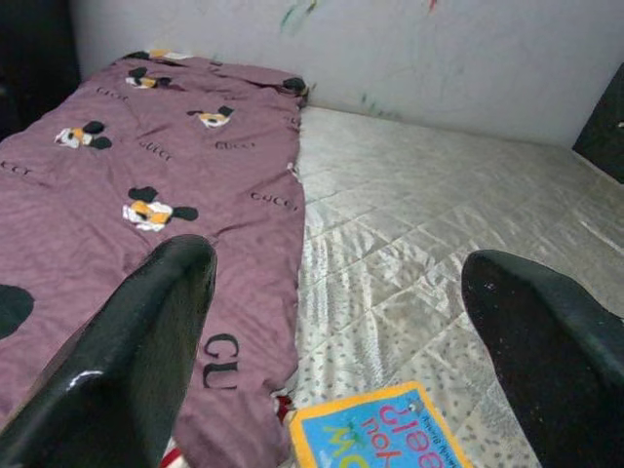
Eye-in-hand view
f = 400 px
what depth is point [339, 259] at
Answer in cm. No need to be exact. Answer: About 72 centimetres.
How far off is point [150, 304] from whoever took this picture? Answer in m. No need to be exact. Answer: About 0.07 metres.
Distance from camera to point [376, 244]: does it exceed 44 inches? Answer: Nope.
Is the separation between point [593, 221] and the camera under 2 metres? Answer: Yep.
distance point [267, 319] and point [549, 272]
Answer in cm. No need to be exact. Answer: About 48 centimetres.
